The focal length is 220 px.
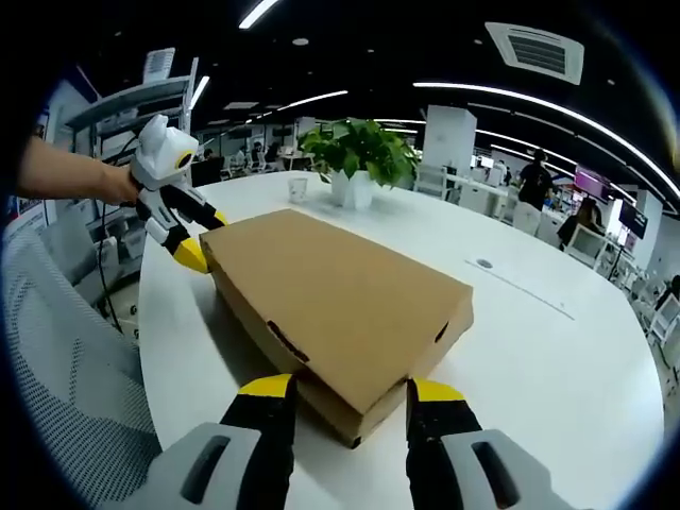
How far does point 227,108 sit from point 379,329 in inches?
266.25

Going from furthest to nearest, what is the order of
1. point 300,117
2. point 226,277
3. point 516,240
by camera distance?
1. point 300,117
2. point 516,240
3. point 226,277

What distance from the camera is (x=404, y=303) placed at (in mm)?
147

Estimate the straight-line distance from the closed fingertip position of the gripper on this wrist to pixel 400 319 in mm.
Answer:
34

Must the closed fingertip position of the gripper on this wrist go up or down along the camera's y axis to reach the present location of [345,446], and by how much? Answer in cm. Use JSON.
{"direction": "down", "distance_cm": 8.2}

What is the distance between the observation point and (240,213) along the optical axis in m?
0.629

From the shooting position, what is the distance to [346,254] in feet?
0.655

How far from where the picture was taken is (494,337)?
0.250 meters

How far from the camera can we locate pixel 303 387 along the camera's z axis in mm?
116

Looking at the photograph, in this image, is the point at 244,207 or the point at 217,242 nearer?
the point at 217,242

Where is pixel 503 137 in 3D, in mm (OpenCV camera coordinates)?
(4138, -3670, 4193)

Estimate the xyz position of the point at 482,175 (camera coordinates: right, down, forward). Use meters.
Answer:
(3.067, -2.248, 4.181)

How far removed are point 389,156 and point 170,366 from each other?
674mm

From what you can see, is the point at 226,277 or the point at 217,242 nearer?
the point at 226,277

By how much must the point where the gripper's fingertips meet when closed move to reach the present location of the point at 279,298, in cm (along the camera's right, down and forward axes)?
(-5.8, -3.9, 1.8)

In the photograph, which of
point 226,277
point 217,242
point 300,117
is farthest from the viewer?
point 300,117

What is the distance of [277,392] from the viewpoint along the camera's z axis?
3.39 inches

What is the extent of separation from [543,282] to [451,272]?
0.278 m

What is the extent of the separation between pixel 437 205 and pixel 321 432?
37.86 inches

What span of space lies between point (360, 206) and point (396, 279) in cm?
58.6

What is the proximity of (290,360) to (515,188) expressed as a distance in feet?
10.163

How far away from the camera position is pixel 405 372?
0.335 ft

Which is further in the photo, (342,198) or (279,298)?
(342,198)

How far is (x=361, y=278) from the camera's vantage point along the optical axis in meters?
0.168

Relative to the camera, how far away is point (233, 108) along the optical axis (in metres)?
4.250

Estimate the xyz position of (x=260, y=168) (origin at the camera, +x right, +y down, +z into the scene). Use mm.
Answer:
(-2169, -2557, 4752)

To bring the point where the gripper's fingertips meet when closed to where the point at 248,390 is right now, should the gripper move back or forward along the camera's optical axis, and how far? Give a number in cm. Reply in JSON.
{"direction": "back", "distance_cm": 4.3}
